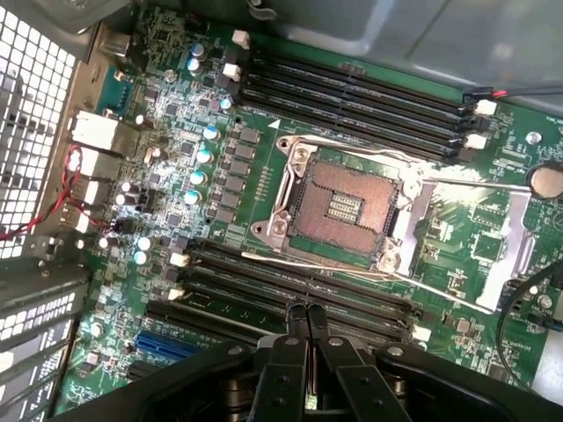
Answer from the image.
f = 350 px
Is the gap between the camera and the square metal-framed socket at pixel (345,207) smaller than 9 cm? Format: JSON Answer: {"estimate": false}
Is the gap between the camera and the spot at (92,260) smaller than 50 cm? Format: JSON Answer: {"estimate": true}
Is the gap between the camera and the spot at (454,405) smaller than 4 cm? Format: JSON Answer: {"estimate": false}
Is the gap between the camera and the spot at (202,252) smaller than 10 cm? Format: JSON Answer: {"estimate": false}
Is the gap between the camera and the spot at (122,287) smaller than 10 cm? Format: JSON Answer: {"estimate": false}
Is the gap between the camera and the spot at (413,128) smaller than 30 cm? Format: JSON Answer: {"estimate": true}
